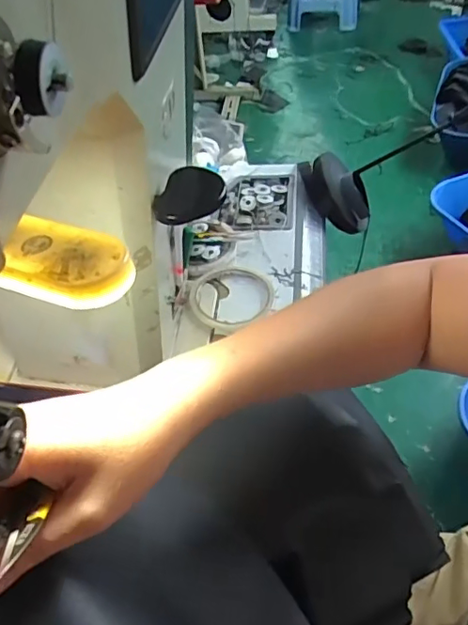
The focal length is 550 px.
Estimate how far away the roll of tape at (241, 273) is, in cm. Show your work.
Endpoints: (188, 300), (273, 300)
True size ~ 9.2 cm
Size in pixels = 273 - 188 = 85 px
Distance = focal length * true size / size in pixels = 550 * 9.2 / 85 = 59.5 cm
